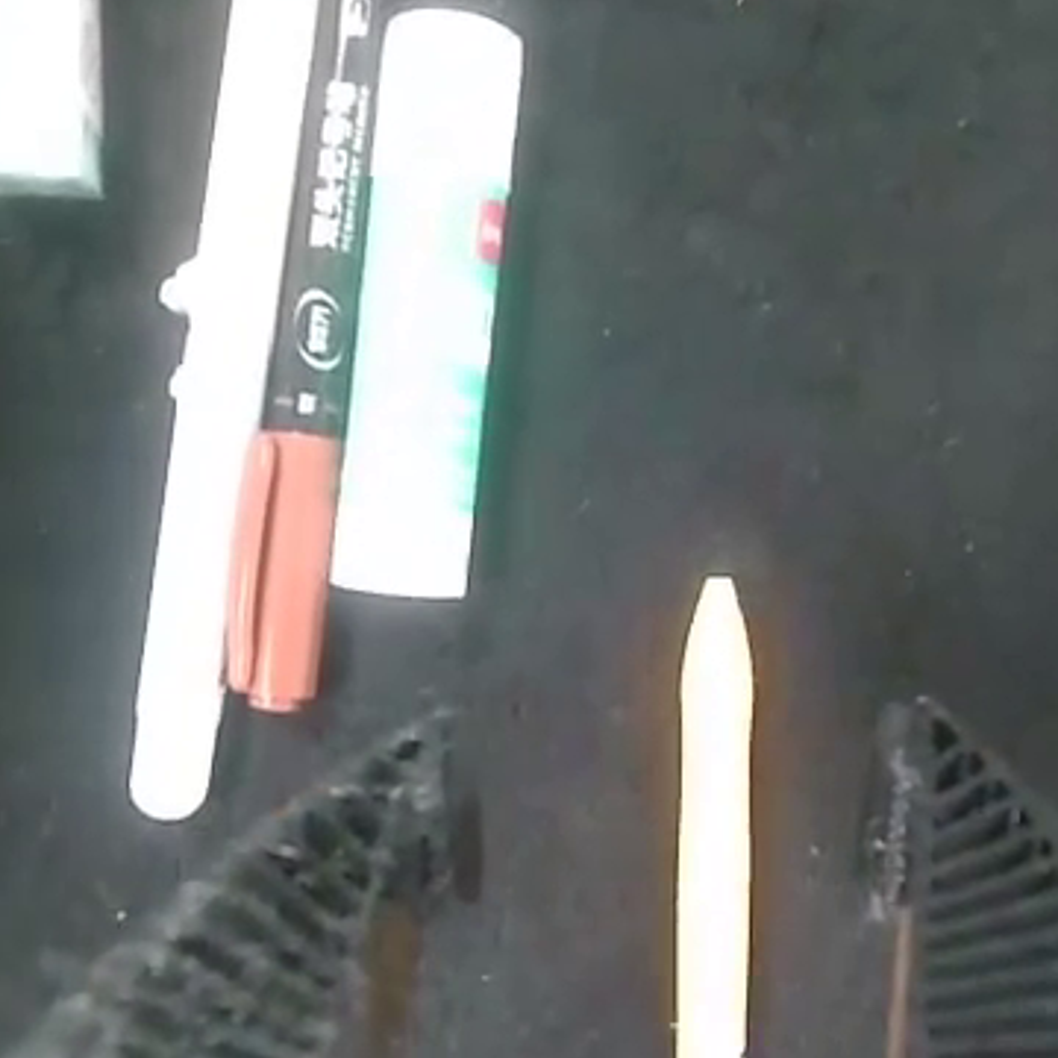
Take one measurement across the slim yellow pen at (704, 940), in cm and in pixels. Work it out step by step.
Physical size: about 1.2 cm
Opposite edges: (674, 940), (750, 940)
Size in the image = 750 - 674 = 76 px
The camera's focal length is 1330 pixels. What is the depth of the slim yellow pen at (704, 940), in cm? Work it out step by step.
Distance = focal length * physical size / size in the image = 1330 * 1.2 / 76 = 21.0 cm
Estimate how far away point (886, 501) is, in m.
0.21
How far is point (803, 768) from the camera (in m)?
0.21
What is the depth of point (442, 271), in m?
0.18
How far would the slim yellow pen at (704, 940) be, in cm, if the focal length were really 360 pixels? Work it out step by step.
Distance = focal length * physical size / size in the image = 360 * 1.2 / 76 = 5.7 cm
